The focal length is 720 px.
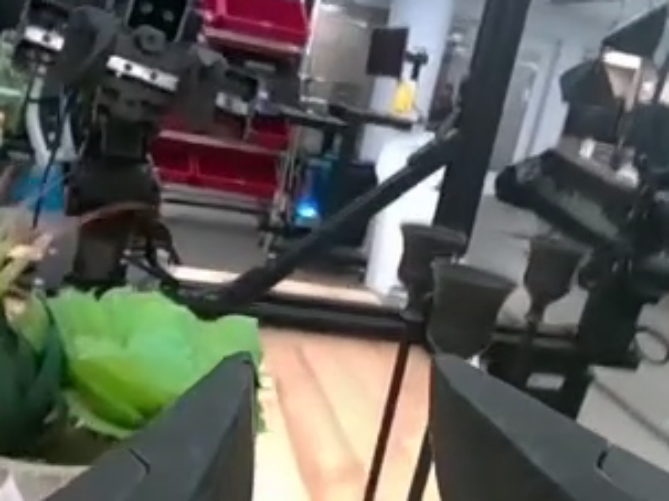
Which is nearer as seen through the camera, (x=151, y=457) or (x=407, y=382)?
(x=151, y=457)

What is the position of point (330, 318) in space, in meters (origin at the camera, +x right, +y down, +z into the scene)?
(-0.007, 0.075, 0.782)

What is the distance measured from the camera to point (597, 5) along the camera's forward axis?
4.391 metres

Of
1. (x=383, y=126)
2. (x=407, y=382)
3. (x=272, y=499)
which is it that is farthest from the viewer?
(x=383, y=126)

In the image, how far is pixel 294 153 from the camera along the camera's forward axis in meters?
4.627

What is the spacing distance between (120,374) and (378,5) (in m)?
4.662

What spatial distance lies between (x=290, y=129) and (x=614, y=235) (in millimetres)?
3993

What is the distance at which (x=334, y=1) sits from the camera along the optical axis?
15.068ft

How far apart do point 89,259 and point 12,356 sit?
1.626ft

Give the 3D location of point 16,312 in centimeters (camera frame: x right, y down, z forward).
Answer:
(-11.8, 2.3, 25.5)

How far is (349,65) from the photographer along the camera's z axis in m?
4.653

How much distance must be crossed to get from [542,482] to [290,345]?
2.171ft

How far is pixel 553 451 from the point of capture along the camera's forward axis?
74 millimetres

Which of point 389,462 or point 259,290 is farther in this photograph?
point 259,290

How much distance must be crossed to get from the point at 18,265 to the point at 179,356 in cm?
6.8

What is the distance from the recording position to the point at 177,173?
4.740 metres

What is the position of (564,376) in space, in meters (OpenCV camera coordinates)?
(0.268, 0.149, 0.860)

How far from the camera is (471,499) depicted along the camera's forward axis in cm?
8.8

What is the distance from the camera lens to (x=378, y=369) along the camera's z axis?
71.8 cm

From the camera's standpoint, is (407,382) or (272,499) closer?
(272,499)

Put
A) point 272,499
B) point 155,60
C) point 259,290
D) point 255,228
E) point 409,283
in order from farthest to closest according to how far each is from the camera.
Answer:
point 255,228 → point 259,290 → point 155,60 → point 272,499 → point 409,283

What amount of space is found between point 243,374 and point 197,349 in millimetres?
180

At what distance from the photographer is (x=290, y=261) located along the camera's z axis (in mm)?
747
